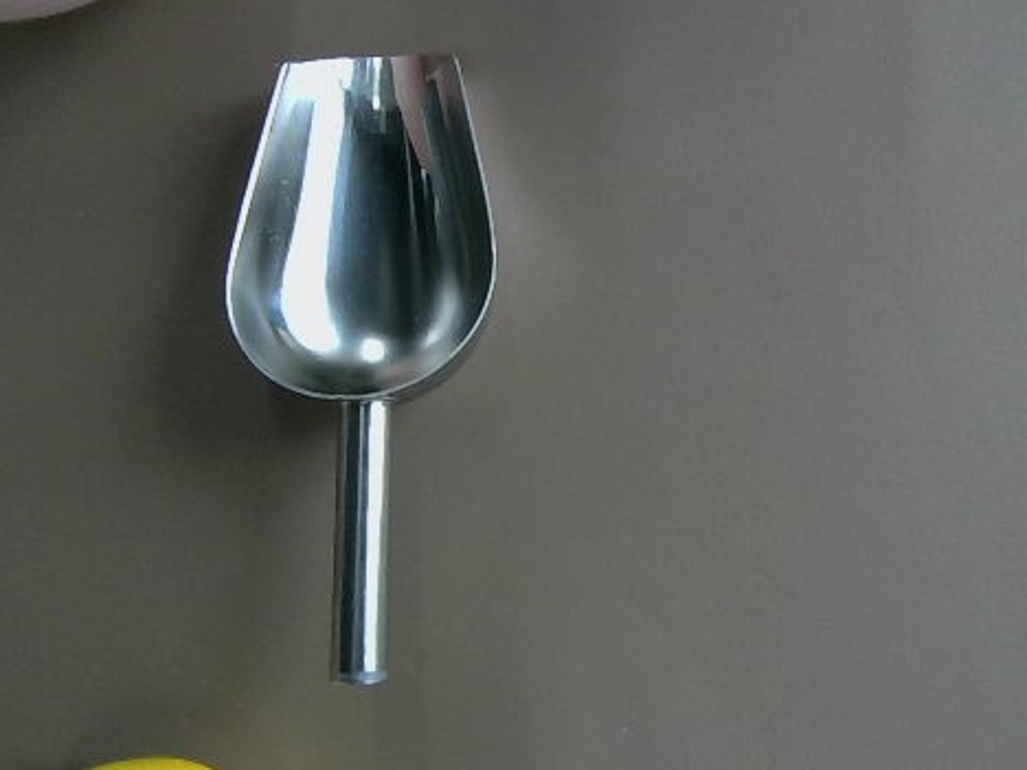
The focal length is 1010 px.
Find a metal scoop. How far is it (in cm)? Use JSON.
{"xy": [360, 270], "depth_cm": 38.8}
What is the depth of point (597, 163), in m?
0.407
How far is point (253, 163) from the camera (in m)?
0.411
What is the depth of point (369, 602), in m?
0.337
